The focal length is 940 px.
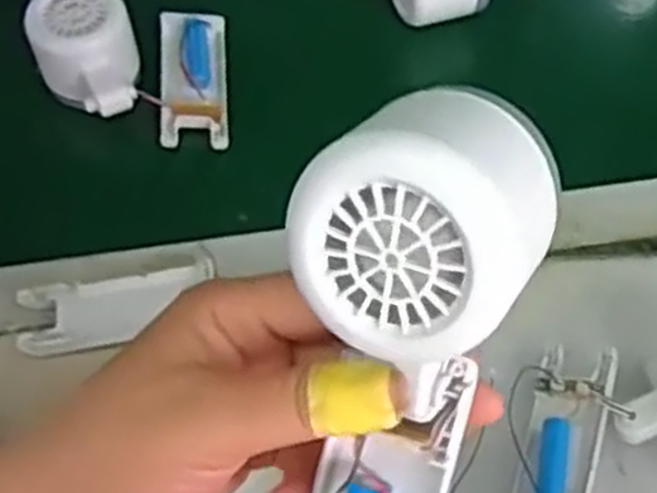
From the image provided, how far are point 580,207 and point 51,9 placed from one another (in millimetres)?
327

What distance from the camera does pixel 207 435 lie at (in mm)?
258

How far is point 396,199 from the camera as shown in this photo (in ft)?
0.708

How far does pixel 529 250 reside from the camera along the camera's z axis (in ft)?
0.765

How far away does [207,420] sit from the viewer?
0.258 m

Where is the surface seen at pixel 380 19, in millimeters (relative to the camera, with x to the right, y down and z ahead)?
(36, -149, 645)

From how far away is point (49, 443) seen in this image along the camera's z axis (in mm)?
268

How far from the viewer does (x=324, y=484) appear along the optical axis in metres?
0.280

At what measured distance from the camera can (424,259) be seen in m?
0.219

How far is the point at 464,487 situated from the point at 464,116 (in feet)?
0.920

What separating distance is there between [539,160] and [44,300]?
350 millimetres

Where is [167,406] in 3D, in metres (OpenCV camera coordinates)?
(-0.044, 0.044, 0.258)

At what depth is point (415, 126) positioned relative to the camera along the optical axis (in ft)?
0.729

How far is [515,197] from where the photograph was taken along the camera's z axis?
224 mm

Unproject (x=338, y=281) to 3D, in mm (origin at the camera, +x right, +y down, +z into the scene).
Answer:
(3, 9, 230)
